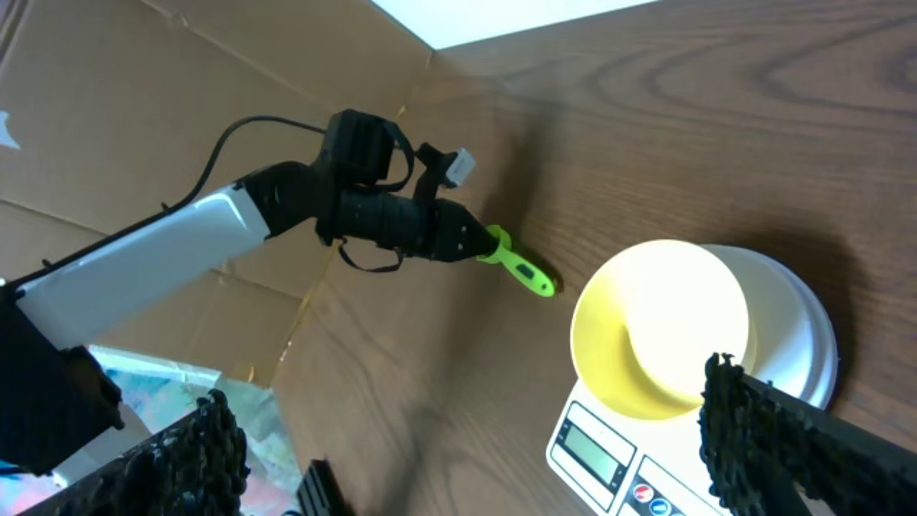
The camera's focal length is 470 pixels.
### Identify whether the yellow bowl at x=661, y=316 is left or right of the gripper in the image.
I'm going with right.

### Hey, is the green spoon at x=533, y=278 within 910 mm of your fingertips right now? Answer yes or no.
Yes

### Lateral shift needed to align the end effector with the white scale at x=625, y=460? A rough figure will do.
Something like 125 mm to the right.

